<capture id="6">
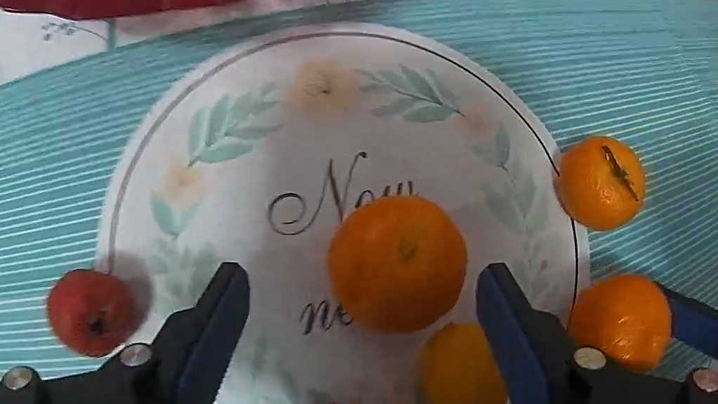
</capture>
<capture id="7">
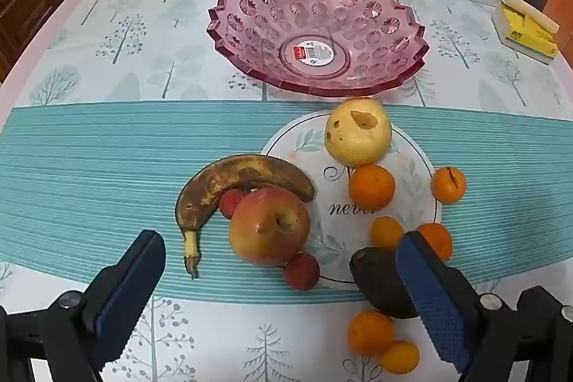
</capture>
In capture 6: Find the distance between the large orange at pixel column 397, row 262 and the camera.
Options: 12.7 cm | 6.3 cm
12.7 cm
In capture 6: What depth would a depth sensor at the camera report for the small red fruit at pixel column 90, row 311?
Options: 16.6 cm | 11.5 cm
11.5 cm
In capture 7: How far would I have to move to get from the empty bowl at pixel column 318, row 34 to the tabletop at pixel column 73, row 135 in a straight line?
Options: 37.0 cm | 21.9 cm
37.0 cm
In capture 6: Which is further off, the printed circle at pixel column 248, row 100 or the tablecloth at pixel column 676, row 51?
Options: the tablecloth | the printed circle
the tablecloth
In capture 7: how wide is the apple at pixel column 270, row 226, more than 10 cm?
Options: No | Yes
No
